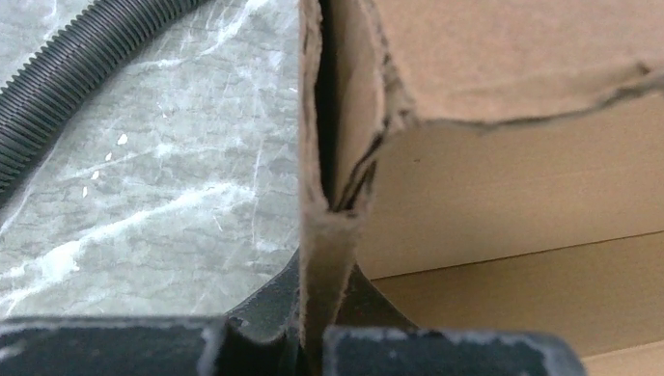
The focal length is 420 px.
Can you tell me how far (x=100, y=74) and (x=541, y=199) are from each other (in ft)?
0.679

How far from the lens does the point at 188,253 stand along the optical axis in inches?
8.03

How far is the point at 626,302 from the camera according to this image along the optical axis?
213mm

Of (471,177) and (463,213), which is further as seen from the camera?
(463,213)

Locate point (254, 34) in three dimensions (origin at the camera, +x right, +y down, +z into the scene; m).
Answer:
(-0.041, -0.082, 0.226)

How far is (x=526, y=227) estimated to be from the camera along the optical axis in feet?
0.643

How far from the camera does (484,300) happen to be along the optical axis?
21.1cm

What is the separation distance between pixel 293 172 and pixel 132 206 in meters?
0.079

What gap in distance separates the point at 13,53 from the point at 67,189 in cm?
6.9

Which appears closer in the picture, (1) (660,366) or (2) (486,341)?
(2) (486,341)

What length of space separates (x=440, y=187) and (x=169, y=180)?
5.14 inches

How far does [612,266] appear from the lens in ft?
0.725

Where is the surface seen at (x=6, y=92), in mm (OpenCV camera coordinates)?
(-136, -40, 179)

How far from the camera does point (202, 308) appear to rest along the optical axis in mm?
202

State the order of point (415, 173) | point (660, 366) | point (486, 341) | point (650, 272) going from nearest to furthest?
point (486, 341)
point (415, 173)
point (660, 366)
point (650, 272)

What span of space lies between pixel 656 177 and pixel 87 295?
10.29 inches

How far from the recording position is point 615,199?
188 millimetres

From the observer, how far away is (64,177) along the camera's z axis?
197mm

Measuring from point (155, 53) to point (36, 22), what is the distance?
0.179ft

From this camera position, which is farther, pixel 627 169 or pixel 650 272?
pixel 650 272

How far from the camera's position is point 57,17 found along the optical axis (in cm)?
20.6

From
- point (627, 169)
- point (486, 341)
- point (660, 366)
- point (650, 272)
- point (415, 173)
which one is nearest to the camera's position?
point (486, 341)

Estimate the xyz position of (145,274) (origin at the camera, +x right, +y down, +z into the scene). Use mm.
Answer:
(-88, 41, 199)
